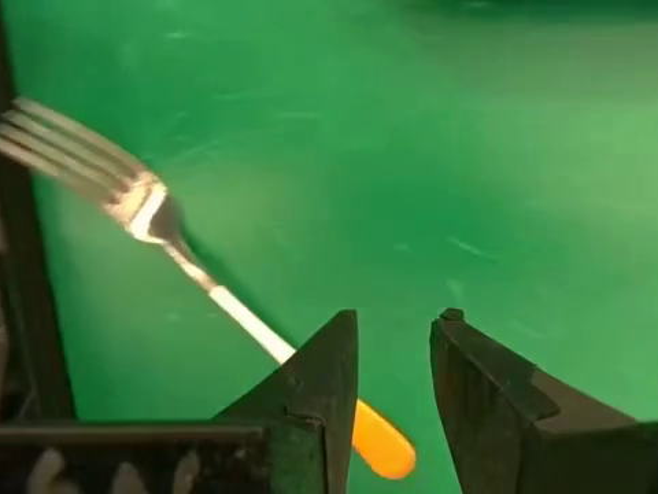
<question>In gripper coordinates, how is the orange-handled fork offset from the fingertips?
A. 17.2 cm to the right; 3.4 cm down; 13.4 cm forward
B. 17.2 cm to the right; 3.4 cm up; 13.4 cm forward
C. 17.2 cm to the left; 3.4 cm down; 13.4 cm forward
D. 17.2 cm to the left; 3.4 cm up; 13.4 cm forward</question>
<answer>D. 17.2 cm to the left; 3.4 cm up; 13.4 cm forward</answer>
